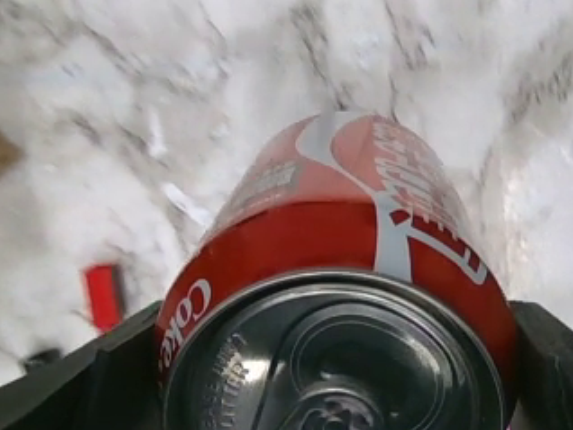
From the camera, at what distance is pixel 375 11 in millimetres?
282

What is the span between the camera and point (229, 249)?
12.0 centimetres

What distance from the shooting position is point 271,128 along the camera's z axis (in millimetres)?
291

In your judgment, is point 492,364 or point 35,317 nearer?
point 492,364

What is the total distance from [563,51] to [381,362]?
21.4cm

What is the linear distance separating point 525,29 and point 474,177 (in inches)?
2.48

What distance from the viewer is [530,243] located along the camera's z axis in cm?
28.7

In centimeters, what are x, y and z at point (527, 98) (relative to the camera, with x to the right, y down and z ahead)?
(9.9, -4.8, 28.1)

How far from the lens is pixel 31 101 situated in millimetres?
298

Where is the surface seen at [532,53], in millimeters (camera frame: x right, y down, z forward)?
(100, -66, 279)

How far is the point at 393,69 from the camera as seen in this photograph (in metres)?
0.284

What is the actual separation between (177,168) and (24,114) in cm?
6.4

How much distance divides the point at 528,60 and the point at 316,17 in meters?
0.088

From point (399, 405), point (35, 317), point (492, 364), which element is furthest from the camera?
point (35, 317)

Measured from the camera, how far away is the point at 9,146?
298 millimetres

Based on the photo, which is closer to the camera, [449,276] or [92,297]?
[449,276]

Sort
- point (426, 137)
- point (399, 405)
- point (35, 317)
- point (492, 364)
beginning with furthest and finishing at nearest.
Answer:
point (35, 317), point (426, 137), point (492, 364), point (399, 405)

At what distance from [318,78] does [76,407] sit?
206 mm

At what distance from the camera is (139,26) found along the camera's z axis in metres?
0.291

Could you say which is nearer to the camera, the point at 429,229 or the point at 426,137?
the point at 429,229

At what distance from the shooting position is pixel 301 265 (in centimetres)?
11.0

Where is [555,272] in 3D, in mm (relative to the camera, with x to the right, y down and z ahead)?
(114, 24, 288)

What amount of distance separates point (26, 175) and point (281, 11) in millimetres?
123
